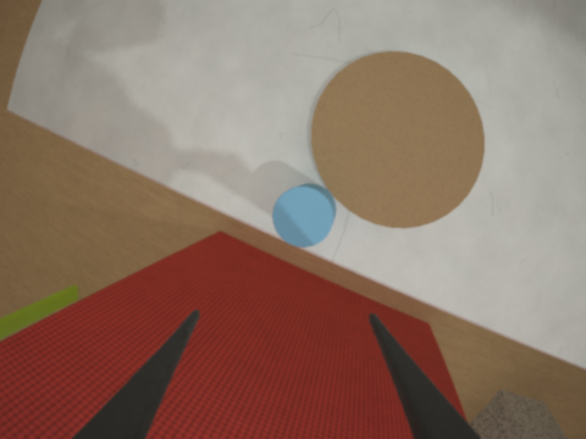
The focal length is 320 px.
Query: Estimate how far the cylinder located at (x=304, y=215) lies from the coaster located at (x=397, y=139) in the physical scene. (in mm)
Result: Roughly 69 millimeters in a straight line.
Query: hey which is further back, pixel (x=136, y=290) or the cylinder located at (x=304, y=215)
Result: Probably pixel (x=136, y=290).
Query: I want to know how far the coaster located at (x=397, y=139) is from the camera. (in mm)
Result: Looks like 168 millimeters.
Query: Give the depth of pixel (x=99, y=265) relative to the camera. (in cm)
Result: About 135.6 centimeters from the camera.
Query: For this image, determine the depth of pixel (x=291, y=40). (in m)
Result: About 0.172 meters.
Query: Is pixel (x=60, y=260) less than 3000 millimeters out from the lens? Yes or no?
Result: Yes
